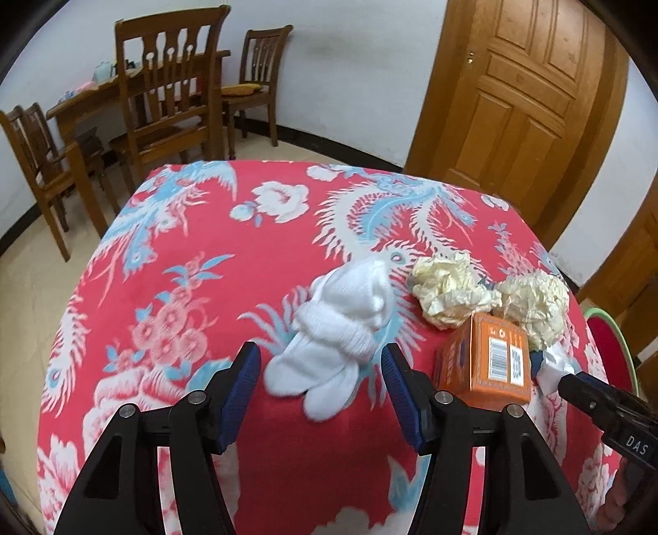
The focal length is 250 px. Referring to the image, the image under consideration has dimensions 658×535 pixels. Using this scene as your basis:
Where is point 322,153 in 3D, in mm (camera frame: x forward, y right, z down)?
(1584, -6, -872)

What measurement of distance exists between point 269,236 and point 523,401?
0.21m

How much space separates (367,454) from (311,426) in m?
0.04

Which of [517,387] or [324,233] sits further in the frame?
[324,233]

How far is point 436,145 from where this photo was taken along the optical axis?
1.25 meters

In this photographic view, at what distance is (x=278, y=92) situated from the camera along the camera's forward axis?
1413 millimetres

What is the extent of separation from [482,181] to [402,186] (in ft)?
4.47

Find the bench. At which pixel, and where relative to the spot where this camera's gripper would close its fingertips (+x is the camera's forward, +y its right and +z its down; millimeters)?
(173,288), offset (33, -110, -30)

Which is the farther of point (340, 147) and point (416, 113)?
point (340, 147)

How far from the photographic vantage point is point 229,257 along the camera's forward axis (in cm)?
18.9

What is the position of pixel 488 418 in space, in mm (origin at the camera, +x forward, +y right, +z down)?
(64, 57, 47)

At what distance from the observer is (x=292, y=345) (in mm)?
125

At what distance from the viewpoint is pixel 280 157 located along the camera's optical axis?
1503 millimetres

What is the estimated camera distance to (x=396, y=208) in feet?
0.86

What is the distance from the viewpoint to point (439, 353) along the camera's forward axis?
5.95 inches

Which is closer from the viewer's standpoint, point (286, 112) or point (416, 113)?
point (416, 113)

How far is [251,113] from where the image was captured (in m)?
1.62

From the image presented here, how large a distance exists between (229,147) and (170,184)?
136.9 cm
